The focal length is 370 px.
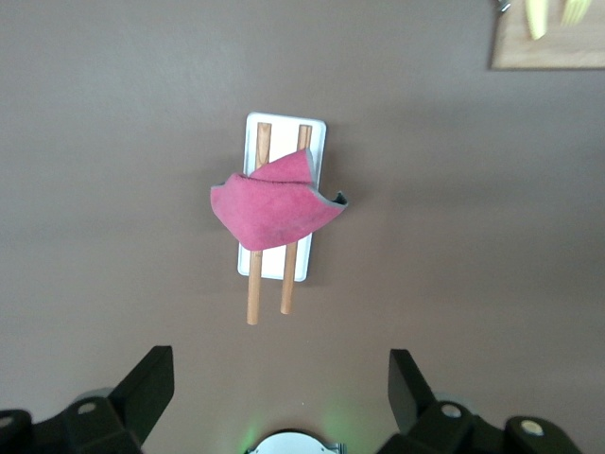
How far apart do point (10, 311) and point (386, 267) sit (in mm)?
618

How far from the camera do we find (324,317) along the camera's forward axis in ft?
1.969

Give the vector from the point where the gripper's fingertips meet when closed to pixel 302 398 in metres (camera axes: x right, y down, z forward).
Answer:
(0.004, 0.241, 0.496)

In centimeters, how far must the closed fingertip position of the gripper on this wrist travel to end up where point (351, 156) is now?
39.0

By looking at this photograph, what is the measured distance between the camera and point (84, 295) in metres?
0.590

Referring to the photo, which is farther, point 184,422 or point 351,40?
point 184,422

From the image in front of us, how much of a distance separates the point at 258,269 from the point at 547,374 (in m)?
0.559

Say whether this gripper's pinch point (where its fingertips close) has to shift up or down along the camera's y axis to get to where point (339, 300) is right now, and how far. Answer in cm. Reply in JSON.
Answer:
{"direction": "down", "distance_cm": 4.9}

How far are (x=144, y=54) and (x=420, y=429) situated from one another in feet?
1.704

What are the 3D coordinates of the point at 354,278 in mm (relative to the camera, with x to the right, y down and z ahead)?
(77, 74, 575)

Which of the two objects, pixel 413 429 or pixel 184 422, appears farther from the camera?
pixel 184 422

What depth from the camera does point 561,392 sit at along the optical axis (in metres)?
0.646

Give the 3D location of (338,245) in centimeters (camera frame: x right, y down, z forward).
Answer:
(5.1, 2.2, 55.6)

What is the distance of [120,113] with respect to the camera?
492 mm

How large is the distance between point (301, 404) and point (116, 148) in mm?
524

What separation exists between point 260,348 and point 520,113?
52.9cm

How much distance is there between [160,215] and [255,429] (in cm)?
44.2

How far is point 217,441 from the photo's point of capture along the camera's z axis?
69.9cm

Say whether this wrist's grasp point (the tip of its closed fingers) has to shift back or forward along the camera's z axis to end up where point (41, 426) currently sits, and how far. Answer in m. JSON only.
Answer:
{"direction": "back", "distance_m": 0.058}

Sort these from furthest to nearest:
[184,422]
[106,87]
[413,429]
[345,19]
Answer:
[184,422], [106,87], [345,19], [413,429]

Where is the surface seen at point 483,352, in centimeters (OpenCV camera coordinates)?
(30.3, 20.7, 62.0)

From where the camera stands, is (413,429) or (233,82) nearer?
(413,429)

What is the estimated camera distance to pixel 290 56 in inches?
18.33

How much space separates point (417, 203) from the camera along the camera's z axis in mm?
532

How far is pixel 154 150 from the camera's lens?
509 millimetres

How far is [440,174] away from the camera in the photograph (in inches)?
20.33

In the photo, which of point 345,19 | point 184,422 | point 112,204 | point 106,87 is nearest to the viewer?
point 345,19
